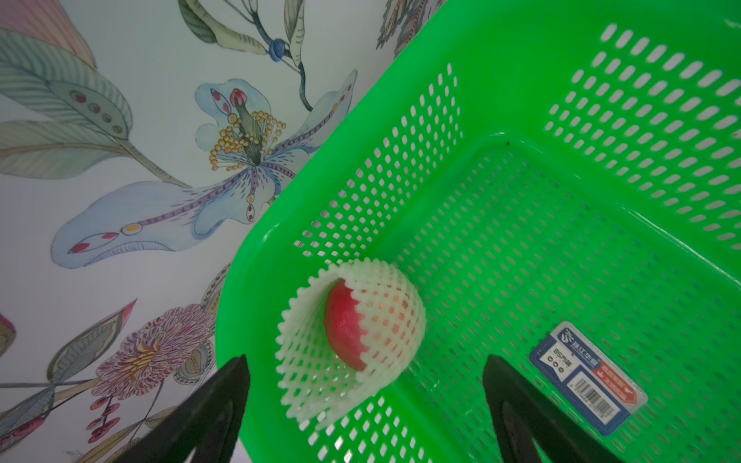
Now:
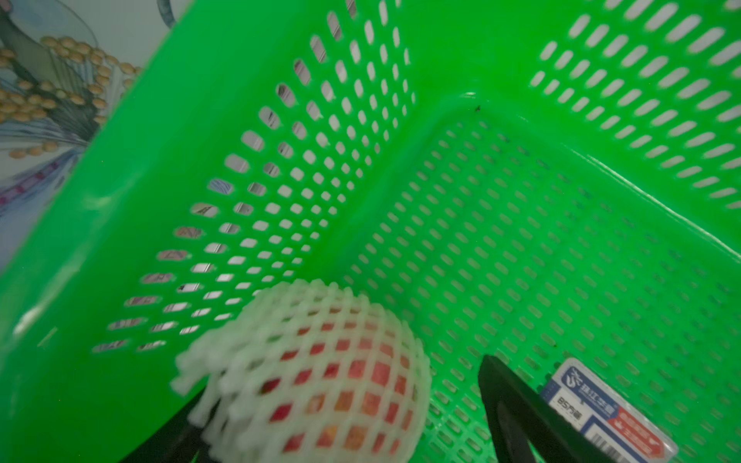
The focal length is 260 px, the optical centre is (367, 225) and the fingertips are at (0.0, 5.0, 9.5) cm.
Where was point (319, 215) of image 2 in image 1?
[387, 211]
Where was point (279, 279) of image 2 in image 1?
[358, 249]
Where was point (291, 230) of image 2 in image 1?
[371, 217]
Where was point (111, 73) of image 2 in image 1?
[272, 127]
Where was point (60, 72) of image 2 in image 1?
[254, 128]
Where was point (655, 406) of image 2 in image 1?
[631, 365]
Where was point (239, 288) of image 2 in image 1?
[339, 246]
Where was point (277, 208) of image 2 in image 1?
[368, 201]
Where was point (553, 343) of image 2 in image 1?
[553, 309]
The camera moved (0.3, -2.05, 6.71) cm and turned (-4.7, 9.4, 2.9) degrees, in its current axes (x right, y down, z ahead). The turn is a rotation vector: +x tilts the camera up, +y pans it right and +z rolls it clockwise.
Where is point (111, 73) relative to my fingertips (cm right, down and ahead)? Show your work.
Same point in image 1: (272, 127)
Lens distortion: small
Without the rotation = (272, 127) rotated by (4.7, -9.4, -2.9) degrees = (209, 99)
Shift in x = 209 - 111 = 98 px
Pixels from centre = 209 - 367 = -158 px
Depth = (focal length * move right - pixels from centre * move ahead) / shift = (260 * 0.3 - (-158) * 6.71) / 98 = (78 - (-1060.18)) / 98 = 1138.18 / 98 = 11.6 cm
Right of the camera ≈ -11.5 cm
Down from the camera ≈ -6.4 cm
Offset = (right, down, depth) - fingertips = (-11.5, -6.4, 11.6) - (0.0, 5.0, 9.5) = (-11.5, -11.4, 2.1) cm
Between the fingers? no
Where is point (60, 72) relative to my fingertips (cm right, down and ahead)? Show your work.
Same point in image 1: (254, 128)
Lens distortion: small
Without the rotation = (254, 128) rotated by (4.7, -9.4, -2.9) degrees = (187, 100)
Shift in x = 187 - 60 = 127 px
Pixels from centre = 187 - 367 = -180 px
Depth = (focal length * move right - pixels from centre * move ahead) / shift = (260 * 0.3 - (-180) * 6.71) / 127 = (78 - (-1207.8)) / 127 = 1285.8 / 127 = 10.1 cm
Right of the camera ≈ -12.0 cm
Down from the camera ≈ -5.5 cm
Offset = (right, down, depth) - fingertips = (-12.0, -5.5, 10.1) - (0.0, 5.0, 9.5) = (-12.0, -10.5, 0.6) cm
Between the fingers? no
